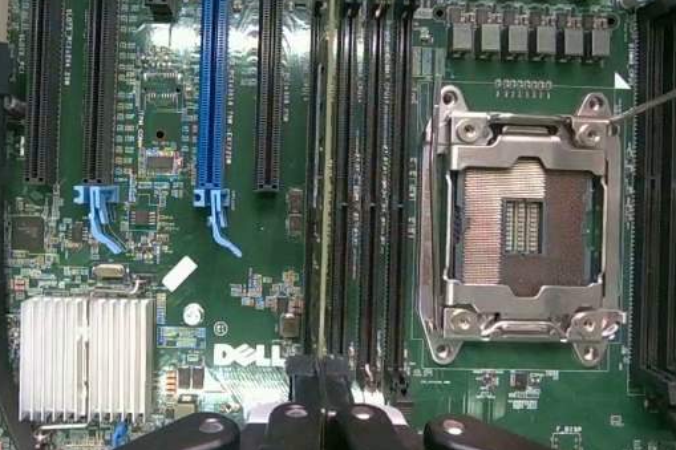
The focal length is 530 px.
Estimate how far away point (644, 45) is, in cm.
19.6
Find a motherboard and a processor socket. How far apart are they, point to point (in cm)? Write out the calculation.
Motherboard: pixel (318, 98), depth ≈ 19.2 cm
Processor socket: pixel (521, 189), depth ≈ 19.3 cm
Offset in the image plane ≈ 8.2 cm
Depth offset = 19.3 − 19.2 = 0.1 cm
Straight-line distance = √(offset in the image plane² + depth offset²) = √(8.2² + 0.1²) = 8.2 cm
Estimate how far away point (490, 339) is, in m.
0.189
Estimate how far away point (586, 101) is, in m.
0.195
